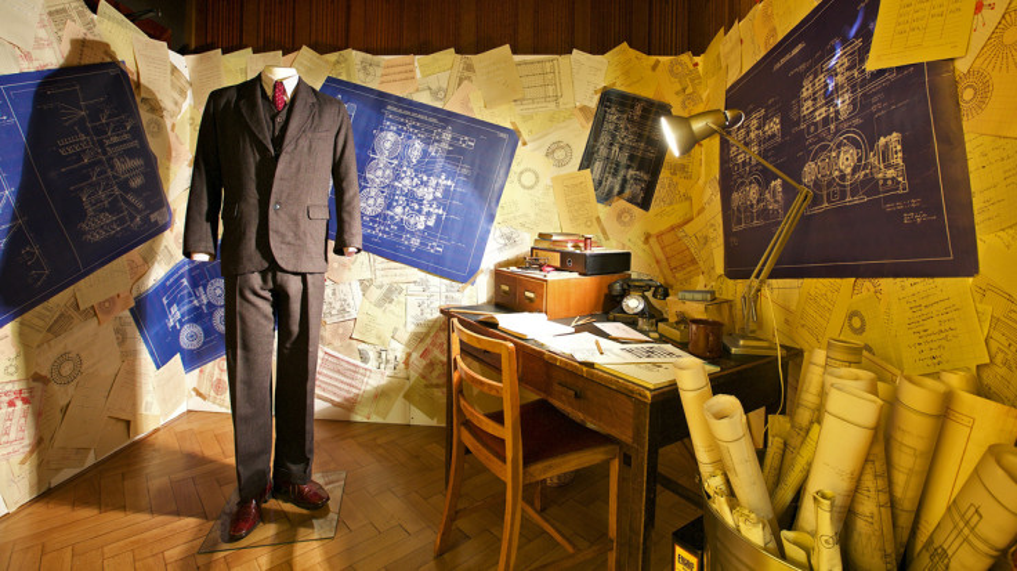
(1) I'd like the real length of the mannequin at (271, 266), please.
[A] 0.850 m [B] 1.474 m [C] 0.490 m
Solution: B
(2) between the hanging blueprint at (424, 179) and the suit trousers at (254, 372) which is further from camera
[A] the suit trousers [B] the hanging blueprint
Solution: B
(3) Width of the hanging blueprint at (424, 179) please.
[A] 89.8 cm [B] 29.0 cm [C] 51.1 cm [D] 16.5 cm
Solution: A
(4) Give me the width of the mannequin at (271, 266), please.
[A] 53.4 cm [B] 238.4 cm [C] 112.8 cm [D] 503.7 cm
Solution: A
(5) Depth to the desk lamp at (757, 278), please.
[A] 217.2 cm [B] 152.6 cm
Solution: B
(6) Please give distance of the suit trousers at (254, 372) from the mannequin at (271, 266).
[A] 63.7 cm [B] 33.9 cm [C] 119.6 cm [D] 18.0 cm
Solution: B
